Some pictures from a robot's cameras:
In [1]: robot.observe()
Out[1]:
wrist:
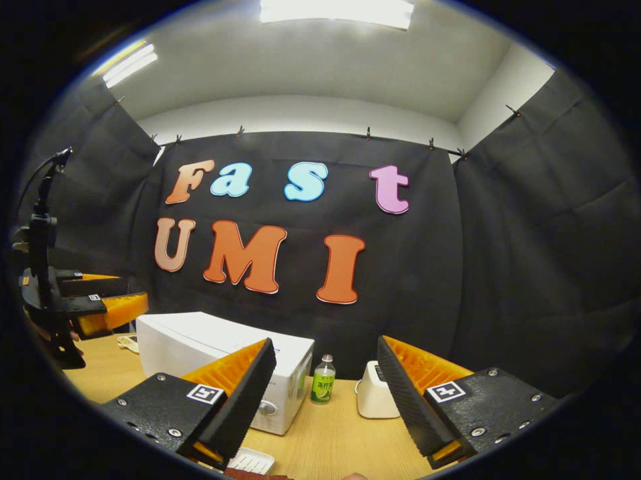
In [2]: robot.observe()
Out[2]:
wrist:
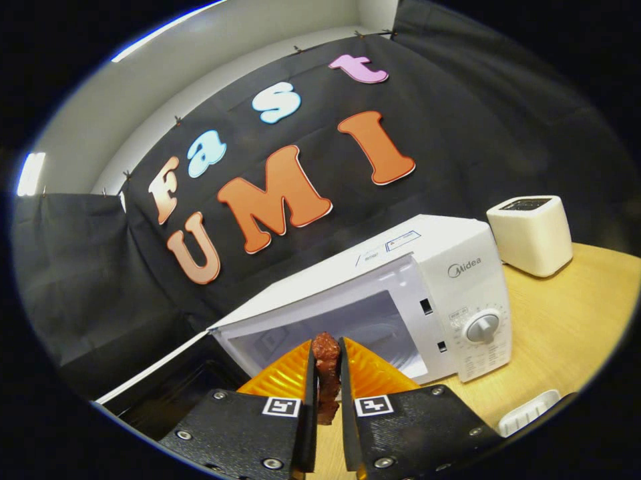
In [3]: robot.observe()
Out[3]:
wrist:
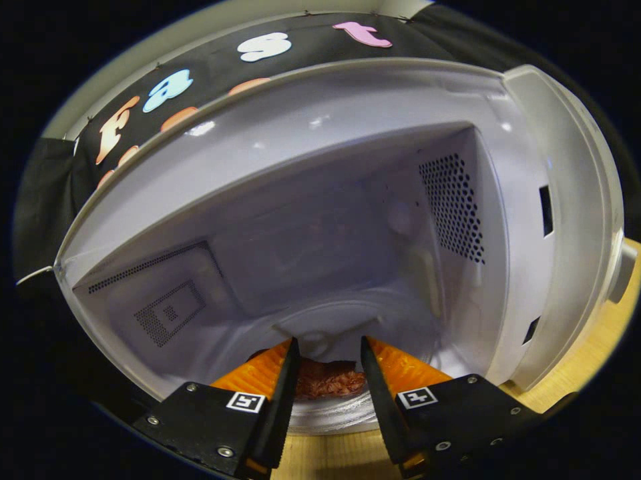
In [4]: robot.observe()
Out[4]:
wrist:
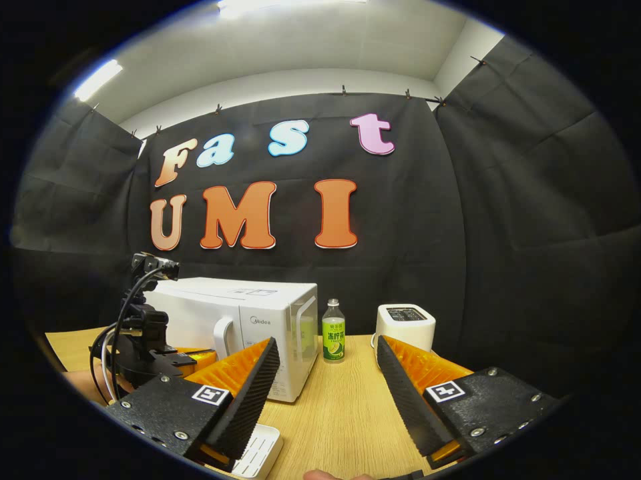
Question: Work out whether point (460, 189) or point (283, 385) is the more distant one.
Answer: point (460, 189)

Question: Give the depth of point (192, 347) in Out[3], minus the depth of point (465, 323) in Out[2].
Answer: 43 mm

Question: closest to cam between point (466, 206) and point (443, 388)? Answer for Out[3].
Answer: point (443, 388)

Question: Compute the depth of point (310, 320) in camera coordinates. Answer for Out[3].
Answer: 276 mm

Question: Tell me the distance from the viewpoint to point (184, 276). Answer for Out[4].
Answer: 849 mm

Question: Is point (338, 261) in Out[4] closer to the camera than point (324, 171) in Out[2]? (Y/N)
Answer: N

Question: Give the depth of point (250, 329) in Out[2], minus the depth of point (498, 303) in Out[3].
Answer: 206 mm

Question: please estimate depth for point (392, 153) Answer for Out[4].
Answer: 825 mm

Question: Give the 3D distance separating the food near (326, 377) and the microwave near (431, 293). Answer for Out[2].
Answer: 143 mm

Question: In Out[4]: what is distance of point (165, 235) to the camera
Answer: 879 mm

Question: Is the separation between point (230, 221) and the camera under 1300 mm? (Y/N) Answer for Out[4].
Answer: Y

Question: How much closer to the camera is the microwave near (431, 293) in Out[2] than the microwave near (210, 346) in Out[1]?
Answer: 188 mm

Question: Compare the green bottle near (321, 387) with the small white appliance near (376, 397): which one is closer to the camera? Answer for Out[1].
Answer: the small white appliance

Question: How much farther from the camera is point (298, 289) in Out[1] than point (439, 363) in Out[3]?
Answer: 694 mm

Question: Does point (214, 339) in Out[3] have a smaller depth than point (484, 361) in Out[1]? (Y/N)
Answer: Y

